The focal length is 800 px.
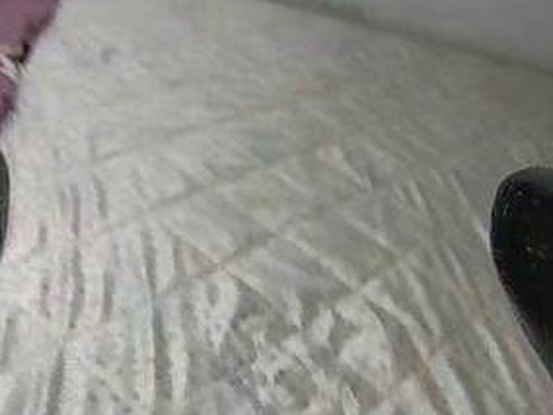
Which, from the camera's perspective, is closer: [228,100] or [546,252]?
[546,252]

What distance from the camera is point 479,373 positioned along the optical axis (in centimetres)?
75.5

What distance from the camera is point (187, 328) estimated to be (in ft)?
2.205

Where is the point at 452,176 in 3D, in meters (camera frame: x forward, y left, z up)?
(1.066, -0.231, 0.043)

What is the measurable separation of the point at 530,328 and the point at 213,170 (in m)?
0.792

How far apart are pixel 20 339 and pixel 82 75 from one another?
17.86 inches

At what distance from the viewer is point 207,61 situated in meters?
1.122

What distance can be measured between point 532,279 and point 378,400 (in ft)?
1.976

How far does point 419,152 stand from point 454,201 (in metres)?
0.111

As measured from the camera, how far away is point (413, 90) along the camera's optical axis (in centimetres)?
128.6

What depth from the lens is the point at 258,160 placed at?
0.932 m

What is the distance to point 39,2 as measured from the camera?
103.8 centimetres

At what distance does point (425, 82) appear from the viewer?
1.327m

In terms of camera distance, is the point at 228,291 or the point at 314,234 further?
the point at 314,234

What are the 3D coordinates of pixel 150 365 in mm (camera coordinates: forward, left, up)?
(625, 99, -123)

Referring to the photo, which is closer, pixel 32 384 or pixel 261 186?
pixel 32 384

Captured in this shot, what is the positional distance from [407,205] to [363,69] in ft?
1.293

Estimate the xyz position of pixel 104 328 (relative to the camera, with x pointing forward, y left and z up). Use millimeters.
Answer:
(640, 140, -97)

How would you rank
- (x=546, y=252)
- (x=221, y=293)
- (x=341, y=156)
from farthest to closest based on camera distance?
1. (x=341, y=156)
2. (x=221, y=293)
3. (x=546, y=252)

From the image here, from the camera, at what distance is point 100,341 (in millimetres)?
627

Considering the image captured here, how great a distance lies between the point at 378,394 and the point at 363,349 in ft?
0.163

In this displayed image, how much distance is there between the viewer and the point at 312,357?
696 mm

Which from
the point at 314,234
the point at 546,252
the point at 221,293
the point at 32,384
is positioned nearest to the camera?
the point at 546,252
